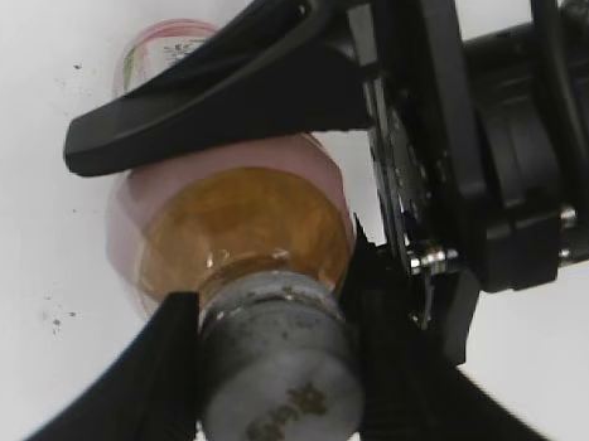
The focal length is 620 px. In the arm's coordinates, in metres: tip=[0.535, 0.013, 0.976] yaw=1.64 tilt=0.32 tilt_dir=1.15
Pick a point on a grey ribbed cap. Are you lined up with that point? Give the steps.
Grey ribbed cap: pixel (285, 393)
Spot straight below the gripper: (282, 345)
Error right in the picture ≈ -0.005 m
Error up in the picture ≈ 0.009 m, after correcting for the viewing angle (in raw pixels, the point is below the landing spot)
Picture right, in the arm's axes = (cos(yaw), sin(yaw)) = (cos(1.64), sin(1.64)) = (-0.069, 0.998)
Picture up, in the arm's axes = (-sin(yaw), cos(yaw)) = (-0.998, -0.069)
Move = error right * picture right + error up * picture up = -0.005 * (-0.069, 0.998) + 0.009 * (-0.998, -0.069) = (-0.009, -0.006) m
Target = tip + move = (0.535, 0.013) + (-0.009, -0.006) = (0.526, 0.007) m
Length of the move = sqrt((-0.009)^2 + (-0.006)^2) = 0.011 m
Lined up (within 0.02 m)? 0.011 < 0.02, so yes
